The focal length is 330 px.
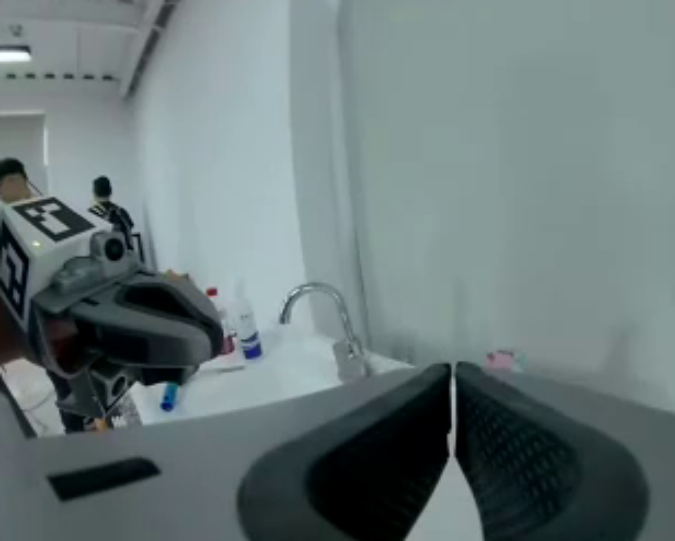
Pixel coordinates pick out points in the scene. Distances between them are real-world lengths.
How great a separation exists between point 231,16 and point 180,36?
920 mm

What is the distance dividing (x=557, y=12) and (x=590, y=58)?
5.01 inches

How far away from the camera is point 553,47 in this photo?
45.6 centimetres

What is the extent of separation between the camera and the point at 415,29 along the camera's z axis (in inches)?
27.54

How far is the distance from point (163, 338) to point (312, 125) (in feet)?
2.85

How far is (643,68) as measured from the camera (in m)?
0.34

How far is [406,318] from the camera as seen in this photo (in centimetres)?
98.0

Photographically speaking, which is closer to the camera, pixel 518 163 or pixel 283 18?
pixel 518 163

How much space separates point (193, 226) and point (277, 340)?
3.375ft

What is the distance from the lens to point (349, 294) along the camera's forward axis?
110.1 centimetres

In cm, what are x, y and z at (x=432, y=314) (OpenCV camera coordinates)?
(25.2, 12.6, 89.4)

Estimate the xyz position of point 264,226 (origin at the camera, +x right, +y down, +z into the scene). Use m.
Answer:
(-0.246, -0.140, 1.150)

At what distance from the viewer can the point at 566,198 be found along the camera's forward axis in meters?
0.53

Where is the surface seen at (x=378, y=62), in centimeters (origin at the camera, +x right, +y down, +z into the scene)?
(8.3, -58.0, 82.4)

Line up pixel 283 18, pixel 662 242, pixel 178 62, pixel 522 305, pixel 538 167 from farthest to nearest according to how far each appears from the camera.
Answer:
pixel 178 62
pixel 283 18
pixel 522 305
pixel 538 167
pixel 662 242

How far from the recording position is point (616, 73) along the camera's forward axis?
37.8 cm

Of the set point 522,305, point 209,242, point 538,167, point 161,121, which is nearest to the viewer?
point 538,167

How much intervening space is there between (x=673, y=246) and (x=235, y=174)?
1349 millimetres

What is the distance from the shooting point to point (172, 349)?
0.21 m

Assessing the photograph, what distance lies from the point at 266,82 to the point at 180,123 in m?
1.13

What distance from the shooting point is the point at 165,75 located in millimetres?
2125

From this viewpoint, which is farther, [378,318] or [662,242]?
[378,318]

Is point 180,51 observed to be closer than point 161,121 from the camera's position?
Yes
